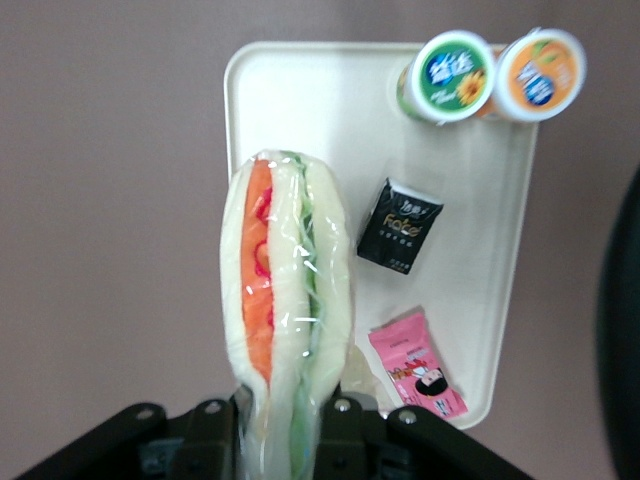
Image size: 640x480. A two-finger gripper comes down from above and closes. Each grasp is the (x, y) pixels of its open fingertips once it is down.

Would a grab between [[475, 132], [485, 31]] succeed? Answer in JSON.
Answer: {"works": true}

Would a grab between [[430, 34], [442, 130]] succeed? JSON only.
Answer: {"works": true}

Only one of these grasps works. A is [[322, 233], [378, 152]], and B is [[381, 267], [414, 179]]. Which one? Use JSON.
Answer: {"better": "B", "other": "misses"}

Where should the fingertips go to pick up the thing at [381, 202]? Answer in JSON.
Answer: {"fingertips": [[357, 208], [429, 238]]}

